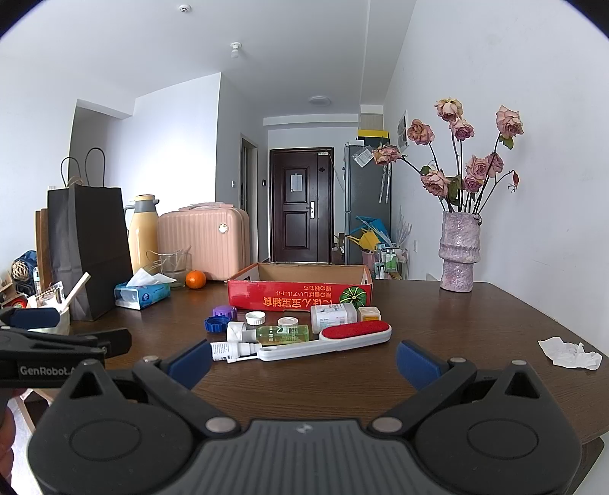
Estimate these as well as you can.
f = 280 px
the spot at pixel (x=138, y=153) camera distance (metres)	2.972
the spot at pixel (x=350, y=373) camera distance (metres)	0.389
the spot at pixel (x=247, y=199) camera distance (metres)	4.390
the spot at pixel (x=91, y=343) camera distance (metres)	0.129
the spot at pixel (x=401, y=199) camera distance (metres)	2.655
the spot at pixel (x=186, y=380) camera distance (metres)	0.102
